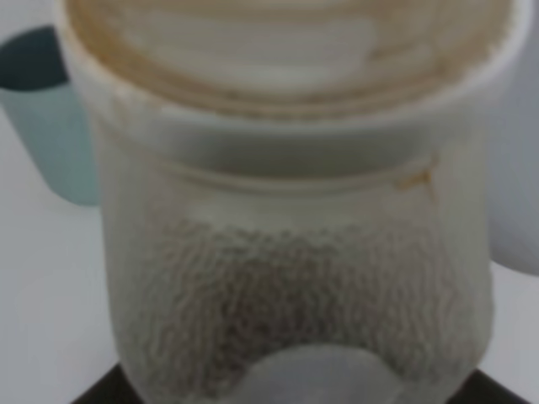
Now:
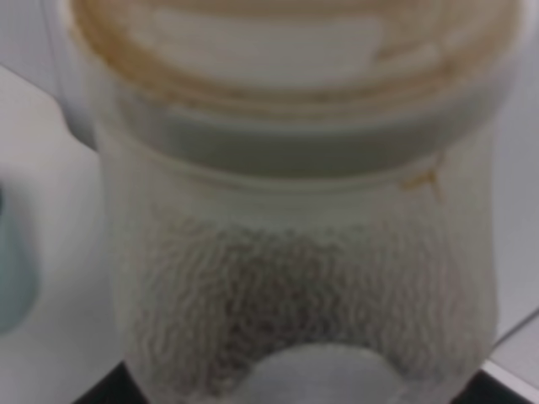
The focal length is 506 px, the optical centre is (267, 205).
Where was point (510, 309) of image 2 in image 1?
out of view
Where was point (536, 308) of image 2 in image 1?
out of view
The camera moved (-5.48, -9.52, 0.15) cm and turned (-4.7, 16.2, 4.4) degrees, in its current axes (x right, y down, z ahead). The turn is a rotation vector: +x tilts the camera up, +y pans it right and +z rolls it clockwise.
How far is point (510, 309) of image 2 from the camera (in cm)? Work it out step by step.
Same point in image 1: out of view, so can't triangulate
Depth by eye: about 35.3 cm
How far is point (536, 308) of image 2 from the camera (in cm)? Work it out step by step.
Same point in image 1: out of view, so can't triangulate
Depth by eye: about 34.6 cm
